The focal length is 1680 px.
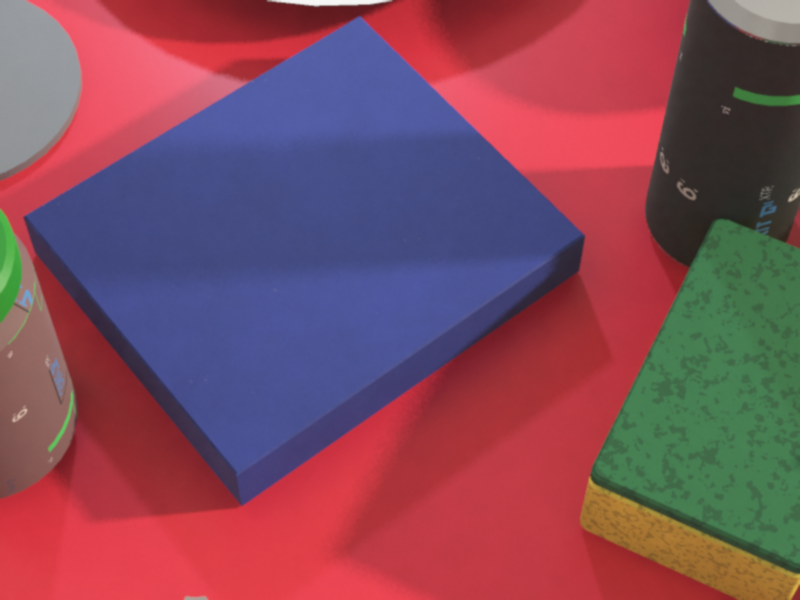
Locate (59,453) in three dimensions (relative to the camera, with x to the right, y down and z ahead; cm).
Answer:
(-11.2, 5.1, 55.4)

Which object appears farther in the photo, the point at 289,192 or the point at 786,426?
the point at 289,192

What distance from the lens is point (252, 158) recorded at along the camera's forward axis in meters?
0.600

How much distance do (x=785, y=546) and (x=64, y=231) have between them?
0.866 feet

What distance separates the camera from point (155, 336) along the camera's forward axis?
561 millimetres

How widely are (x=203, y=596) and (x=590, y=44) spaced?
26.9 centimetres

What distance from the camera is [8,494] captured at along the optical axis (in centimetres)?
54.9

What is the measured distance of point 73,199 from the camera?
59.0cm

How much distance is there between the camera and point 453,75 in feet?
2.138

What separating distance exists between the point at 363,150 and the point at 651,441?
15.6cm

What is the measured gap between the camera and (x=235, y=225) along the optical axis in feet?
1.918

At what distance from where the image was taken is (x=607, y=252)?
0.609 metres

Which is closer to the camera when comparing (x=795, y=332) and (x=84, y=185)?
(x=795, y=332)

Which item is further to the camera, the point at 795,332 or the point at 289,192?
the point at 289,192

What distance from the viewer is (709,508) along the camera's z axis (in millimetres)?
511

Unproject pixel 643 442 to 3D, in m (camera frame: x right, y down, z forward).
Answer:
(0.076, 0.044, 0.522)

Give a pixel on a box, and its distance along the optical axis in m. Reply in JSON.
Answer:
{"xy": [303, 253], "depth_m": 0.579}

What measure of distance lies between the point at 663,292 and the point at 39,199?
0.230 meters
